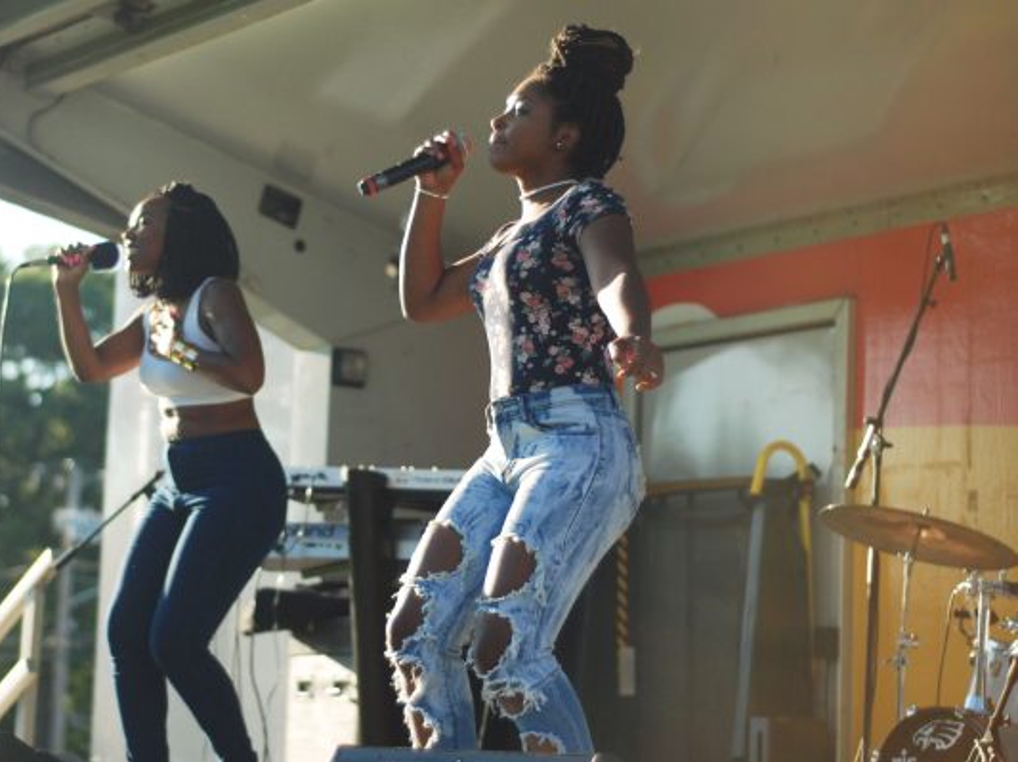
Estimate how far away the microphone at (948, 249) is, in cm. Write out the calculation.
Edges: (943, 224), (952, 281)
True size across the line of sight ≈ 19.7 cm
Apparent size = sqrt((952 - 943)^2 + (281 - 224)^2) = 58 px
Focal length ≈ 2030 px
Distance = focal length * true size / apparent size = 2030 * 19.7 / 58 = 689.5 cm
